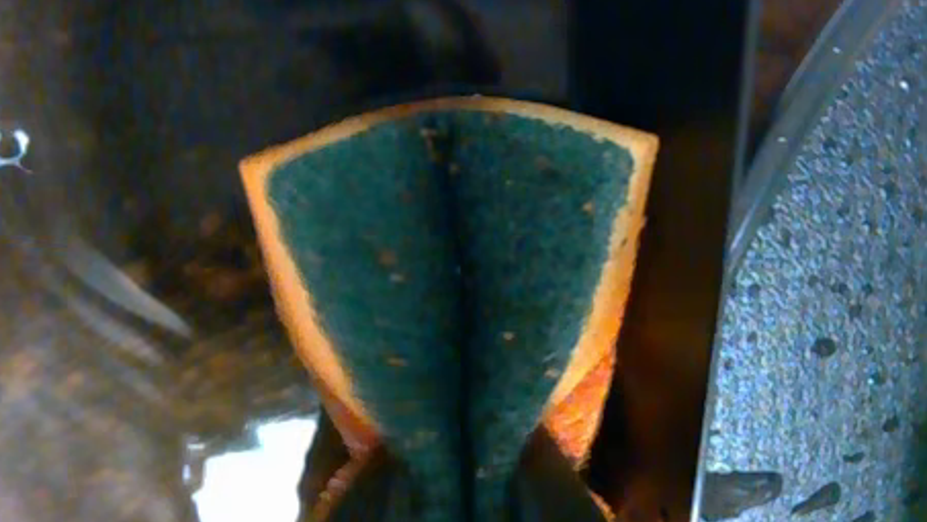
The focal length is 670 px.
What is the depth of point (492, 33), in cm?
10.6
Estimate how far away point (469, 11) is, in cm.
10.4
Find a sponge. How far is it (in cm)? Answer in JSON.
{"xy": [449, 209], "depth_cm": 7.9}
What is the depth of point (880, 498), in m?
0.140
